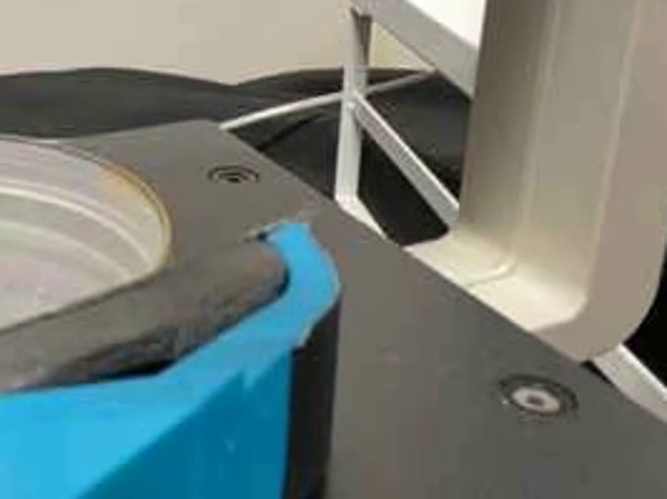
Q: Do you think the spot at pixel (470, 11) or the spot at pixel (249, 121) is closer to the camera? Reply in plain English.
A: Should be the spot at pixel (470, 11).
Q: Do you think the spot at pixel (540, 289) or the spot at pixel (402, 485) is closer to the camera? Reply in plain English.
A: Should be the spot at pixel (402, 485).
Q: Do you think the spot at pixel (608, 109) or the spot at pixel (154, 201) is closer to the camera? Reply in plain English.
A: Should be the spot at pixel (154, 201).
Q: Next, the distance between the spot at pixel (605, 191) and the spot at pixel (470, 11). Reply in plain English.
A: 0.354 m
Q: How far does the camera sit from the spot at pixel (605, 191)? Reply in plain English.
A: Roughly 0.231 m.
